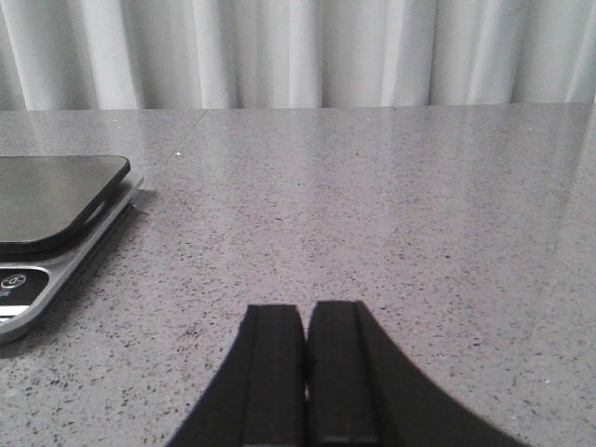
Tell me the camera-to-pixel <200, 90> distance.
I'd say 681 mm.
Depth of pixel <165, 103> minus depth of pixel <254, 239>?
Roughly 369 mm.
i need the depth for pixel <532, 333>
235 mm or so.
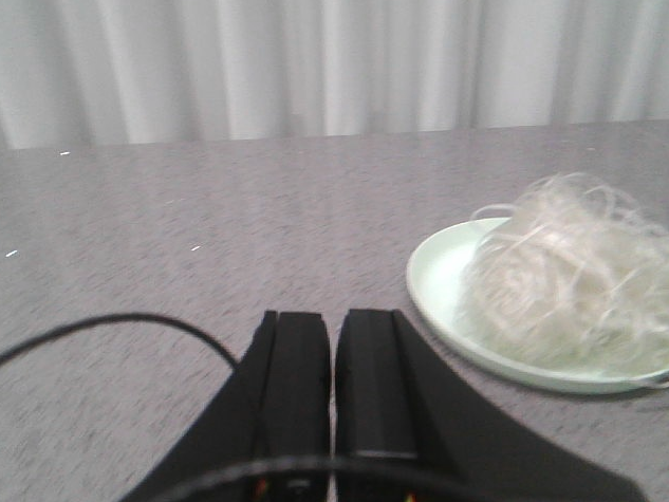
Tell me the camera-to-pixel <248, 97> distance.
I'd say 659 mm.
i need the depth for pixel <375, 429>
83 mm or so.
